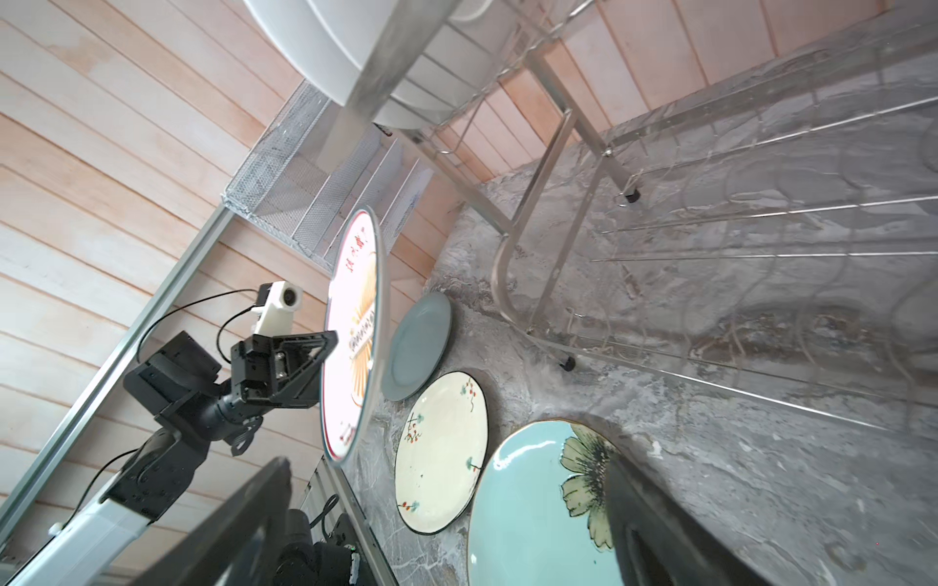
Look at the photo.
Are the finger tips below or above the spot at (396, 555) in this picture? above
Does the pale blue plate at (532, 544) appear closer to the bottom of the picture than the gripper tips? yes
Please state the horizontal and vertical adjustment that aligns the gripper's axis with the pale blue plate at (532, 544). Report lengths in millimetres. 78 millimeters right, 257 millimeters down
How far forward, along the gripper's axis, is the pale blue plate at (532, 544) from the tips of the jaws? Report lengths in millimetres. 117 millimeters
